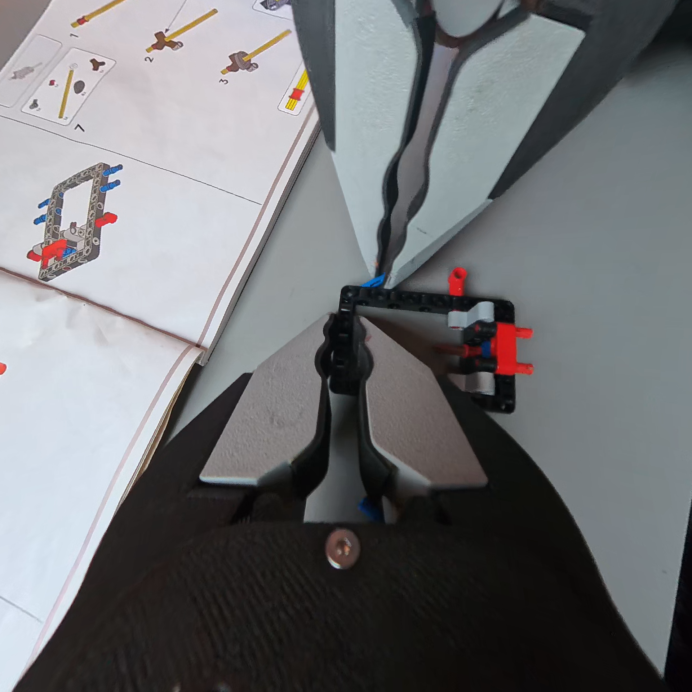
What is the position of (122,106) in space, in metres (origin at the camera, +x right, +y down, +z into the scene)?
(-0.133, -0.143, 0.173)

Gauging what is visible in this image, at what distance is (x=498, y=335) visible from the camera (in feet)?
0.428

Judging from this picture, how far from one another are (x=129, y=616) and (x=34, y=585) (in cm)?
14.5

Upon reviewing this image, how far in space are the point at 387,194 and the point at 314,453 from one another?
9.7 cm

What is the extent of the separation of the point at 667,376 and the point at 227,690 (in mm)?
216

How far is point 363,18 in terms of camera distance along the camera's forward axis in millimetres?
78

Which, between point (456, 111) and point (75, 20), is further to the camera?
point (75, 20)

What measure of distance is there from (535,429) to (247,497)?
14.2 cm

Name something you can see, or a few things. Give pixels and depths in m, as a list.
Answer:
- red block (503,348): 0.129 m
- open instruction booklet (157,209): 0.160 m
- red pin (457,280): 0.152 m

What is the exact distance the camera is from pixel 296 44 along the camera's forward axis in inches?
7.33

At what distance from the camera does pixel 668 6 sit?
6.1 cm

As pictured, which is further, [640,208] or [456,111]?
[640,208]

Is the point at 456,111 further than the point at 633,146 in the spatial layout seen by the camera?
No

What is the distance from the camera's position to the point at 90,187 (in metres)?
0.162

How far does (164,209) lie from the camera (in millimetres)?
160

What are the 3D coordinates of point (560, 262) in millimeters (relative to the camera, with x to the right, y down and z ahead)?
(120, -47, 163)

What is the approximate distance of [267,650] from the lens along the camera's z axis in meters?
0.040

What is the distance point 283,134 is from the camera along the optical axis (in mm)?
172
